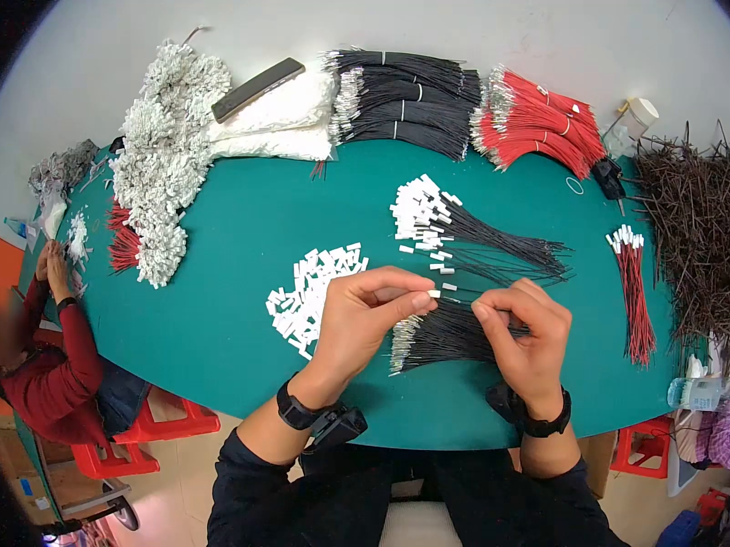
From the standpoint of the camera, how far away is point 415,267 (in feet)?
1.24

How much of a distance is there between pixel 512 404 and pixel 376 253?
0.855 feet

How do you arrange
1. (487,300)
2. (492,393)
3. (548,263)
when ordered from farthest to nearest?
1. (548,263)
2. (492,393)
3. (487,300)

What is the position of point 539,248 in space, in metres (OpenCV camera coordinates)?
(0.259, -0.040, 0.360)

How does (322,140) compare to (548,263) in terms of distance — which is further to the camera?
(322,140)

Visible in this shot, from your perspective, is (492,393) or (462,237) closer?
(492,393)

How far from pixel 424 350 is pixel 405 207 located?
192mm

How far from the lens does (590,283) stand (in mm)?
345

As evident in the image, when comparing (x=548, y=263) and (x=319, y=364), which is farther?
(x=548, y=263)

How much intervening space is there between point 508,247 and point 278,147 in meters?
0.39

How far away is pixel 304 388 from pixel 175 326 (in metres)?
0.31

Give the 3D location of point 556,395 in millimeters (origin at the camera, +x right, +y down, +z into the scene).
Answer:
(179, 117, 202)

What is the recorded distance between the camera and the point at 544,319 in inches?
7.27

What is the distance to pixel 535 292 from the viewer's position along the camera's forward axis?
204 mm

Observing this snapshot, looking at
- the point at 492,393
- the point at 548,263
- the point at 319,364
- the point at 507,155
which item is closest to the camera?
the point at 319,364

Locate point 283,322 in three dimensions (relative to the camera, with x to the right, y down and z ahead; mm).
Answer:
(-111, 66, 368)

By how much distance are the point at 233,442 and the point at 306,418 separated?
122 millimetres

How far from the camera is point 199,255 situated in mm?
416

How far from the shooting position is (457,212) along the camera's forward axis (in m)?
0.38

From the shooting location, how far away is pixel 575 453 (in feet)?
0.75

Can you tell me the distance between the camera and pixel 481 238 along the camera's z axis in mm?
371

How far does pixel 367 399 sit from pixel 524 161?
1.533 feet

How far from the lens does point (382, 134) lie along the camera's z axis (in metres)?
0.43
